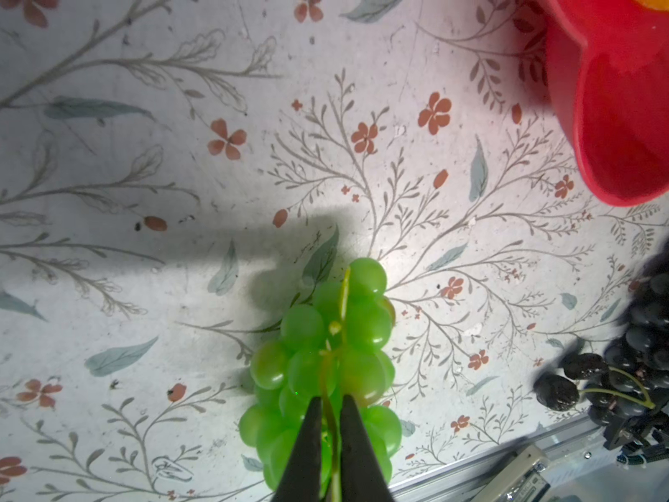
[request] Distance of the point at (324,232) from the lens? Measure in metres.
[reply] roughly 0.136 metres
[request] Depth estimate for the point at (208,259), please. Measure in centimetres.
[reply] roughly 12.3 centimetres
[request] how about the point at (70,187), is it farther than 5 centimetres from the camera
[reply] yes
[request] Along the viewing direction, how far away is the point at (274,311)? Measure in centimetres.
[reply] roughly 14.4 centimetres
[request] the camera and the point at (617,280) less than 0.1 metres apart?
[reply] no
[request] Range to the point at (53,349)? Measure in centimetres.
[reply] roughly 11.7 centimetres
